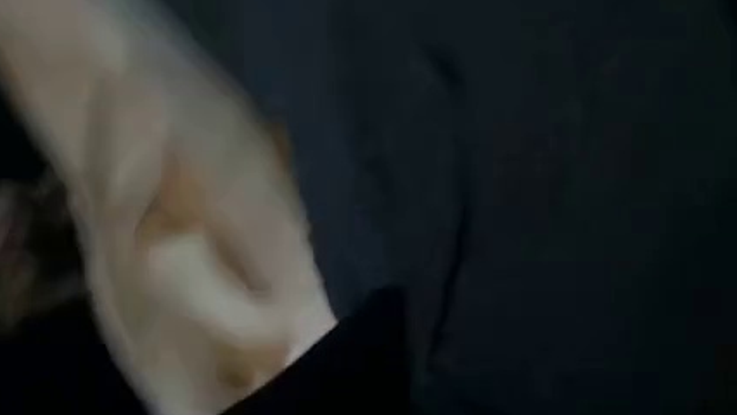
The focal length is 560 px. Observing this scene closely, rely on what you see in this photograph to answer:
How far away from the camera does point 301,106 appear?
0.226m

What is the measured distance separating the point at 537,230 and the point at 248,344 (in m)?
0.222

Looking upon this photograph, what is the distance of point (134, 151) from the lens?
1.239 feet

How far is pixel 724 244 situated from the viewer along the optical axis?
14.3 centimetres

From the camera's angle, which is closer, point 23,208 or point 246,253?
point 246,253

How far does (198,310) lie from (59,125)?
0.759ft

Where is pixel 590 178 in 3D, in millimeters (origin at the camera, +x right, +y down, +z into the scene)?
(63, -8, 158)

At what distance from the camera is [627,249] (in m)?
0.151

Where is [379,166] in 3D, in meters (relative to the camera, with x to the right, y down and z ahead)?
(0.004, -0.014, 0.192)

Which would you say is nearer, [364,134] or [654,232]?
[654,232]

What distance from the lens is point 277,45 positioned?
9.54 inches

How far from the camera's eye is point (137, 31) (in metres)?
0.347

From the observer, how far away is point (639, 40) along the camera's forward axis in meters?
0.159

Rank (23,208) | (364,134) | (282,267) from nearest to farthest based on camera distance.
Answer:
(364,134)
(282,267)
(23,208)

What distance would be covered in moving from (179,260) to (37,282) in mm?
216

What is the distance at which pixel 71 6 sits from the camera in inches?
15.80

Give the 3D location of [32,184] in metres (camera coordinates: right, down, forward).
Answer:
(-0.291, -0.020, 0.516)

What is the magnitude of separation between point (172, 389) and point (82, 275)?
15.1 cm

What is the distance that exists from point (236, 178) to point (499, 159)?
0.164 meters

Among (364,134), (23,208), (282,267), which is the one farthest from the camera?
(23,208)

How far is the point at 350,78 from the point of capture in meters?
0.211

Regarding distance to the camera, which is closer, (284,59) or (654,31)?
(654,31)

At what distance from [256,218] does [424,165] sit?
0.455 feet
